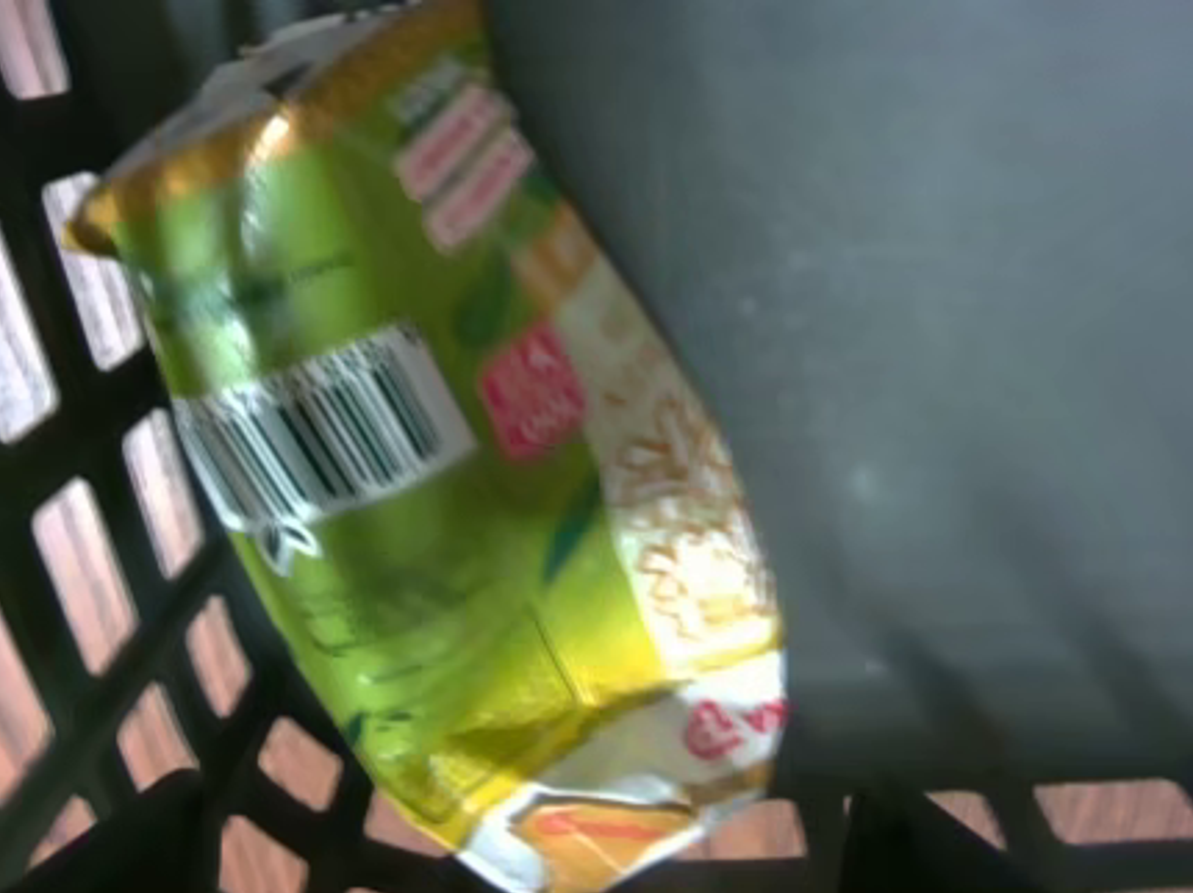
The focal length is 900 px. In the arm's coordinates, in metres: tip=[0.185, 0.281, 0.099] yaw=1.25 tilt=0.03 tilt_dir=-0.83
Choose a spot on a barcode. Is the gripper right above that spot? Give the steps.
Barcode: at (328, 434)
Where the gripper would land: (511, 641)
Offset right in the image ≈ -0.021 m
Offset up in the image ≈ 0.033 m
Image right, in the arm's axes = (cos(yaw), sin(yaw)) = (cos(1.25), sin(1.25)) = (0.315, 0.949)
Image up, in the arm's axes = (-sin(yaw), cos(yaw)) = (-0.949, 0.315)
Move = offset right × image right + offset up × image up = -0.021 × (0.315, 0.949) + 0.033 × (-0.949, 0.315) = (-0.038, -0.010) m
New position = tip + move = (0.185, 0.281) + (-0.038, -0.010) = (0.147, 0.271) m
Distance to move = √((-0.038)² + (-0.010)²) = 0.039 m
Lined up (within 0.02 m)? 0.039 ≥ 0.02, so no
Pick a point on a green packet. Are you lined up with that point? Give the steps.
Green packet: at (459, 447)
Where the gripper would land: (511, 641)
Offset right in the image ≈ -0.007 m
Offset up in the image ≈ 0.029 m
Image right, in the arm's axes = (cos(yaw), sin(yaw)) = (cos(1.25), sin(1.25)) = (0.315, 0.949)
Image up, in the arm's axes = (-sin(yaw), cos(yaw)) = (-0.949, 0.315)
Move = offset right × image right + offset up × image up = -0.007 × (0.315, 0.949) + 0.029 × (-0.949, 0.315) = (-0.030, 0.002) m
New position = tip + move = (0.185, 0.281) + (-0.030, 0.002) = (0.155, 0.283) m
Distance to move = √((-0.030)² + 0.002²) = 0.030 m
Lined up (within 0.02 m)? 0.030 ≥ 0.02, so no
